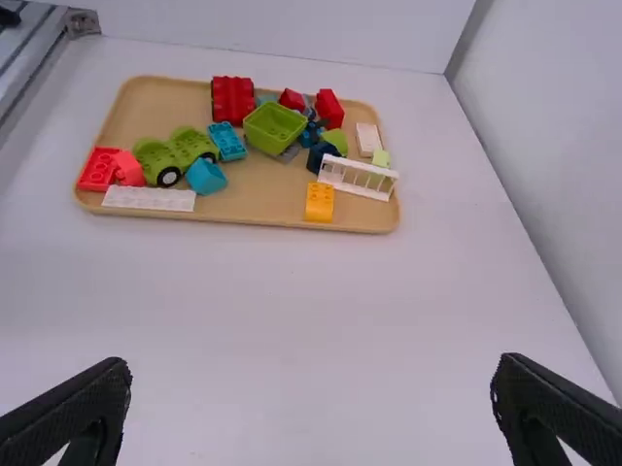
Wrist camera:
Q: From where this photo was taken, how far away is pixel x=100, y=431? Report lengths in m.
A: approximately 0.083m
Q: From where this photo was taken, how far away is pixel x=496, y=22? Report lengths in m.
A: approximately 0.633m
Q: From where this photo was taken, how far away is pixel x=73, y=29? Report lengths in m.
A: approximately 0.602m
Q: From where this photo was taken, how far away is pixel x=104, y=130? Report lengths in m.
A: approximately 0.479m
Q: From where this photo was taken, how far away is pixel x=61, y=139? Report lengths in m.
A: approximately 0.472m
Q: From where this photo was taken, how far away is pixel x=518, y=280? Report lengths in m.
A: approximately 0.455m
